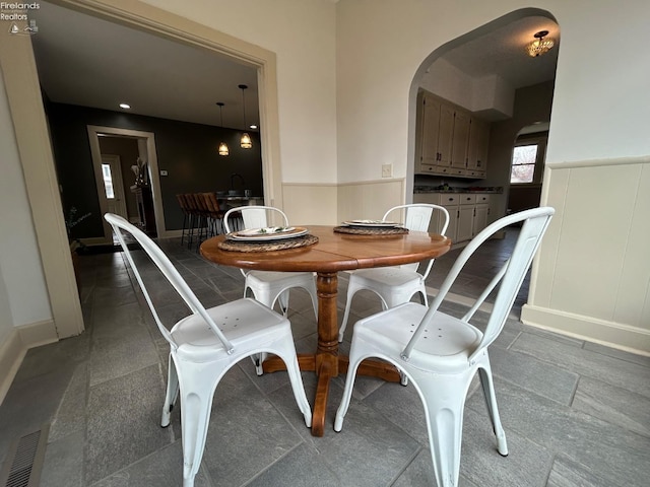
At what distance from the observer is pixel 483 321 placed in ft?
6.02

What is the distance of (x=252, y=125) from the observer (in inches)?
258

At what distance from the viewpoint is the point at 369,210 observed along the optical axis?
2686 millimetres

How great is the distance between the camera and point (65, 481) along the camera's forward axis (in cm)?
83

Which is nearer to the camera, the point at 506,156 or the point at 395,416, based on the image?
the point at 395,416

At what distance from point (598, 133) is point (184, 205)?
5.41 m

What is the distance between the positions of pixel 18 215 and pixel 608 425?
301 cm

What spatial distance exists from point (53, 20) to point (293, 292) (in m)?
3.53

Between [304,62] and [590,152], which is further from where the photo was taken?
[304,62]

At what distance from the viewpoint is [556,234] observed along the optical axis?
167cm

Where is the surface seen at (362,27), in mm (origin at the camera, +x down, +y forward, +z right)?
(-2083, 2535, 358)

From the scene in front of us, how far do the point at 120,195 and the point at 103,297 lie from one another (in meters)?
7.77

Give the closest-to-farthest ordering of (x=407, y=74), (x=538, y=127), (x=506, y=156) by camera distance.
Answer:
(x=407, y=74), (x=506, y=156), (x=538, y=127)

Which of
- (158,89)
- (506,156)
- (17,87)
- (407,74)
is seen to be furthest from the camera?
(506,156)

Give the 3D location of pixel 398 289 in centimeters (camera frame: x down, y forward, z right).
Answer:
(23, 133, 37)

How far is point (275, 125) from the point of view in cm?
248

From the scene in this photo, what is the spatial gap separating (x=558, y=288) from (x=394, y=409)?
140 cm

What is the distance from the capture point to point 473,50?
11.4 ft

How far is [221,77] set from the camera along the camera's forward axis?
12.7ft

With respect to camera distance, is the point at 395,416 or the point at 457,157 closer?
the point at 395,416

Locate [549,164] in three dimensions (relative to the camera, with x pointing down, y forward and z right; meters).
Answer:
(-0.50, 1.66, 1.42)

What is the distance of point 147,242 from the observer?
26.2 inches

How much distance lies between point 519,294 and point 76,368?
317 cm
